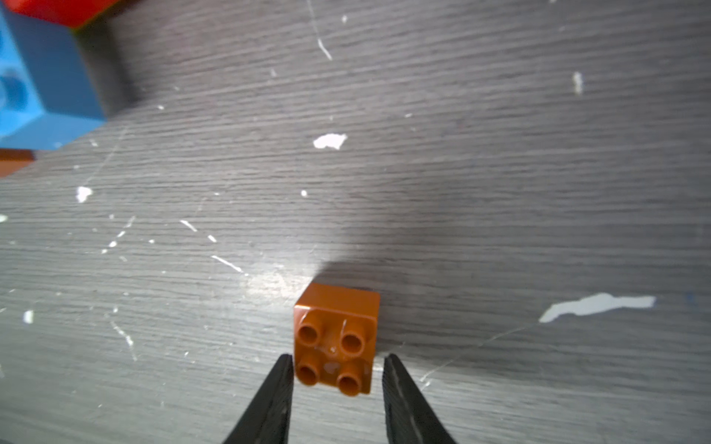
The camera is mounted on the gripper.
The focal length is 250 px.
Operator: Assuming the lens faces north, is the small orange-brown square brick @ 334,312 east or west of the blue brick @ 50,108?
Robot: east
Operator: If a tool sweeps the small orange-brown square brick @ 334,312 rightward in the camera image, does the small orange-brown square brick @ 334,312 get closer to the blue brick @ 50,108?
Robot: no
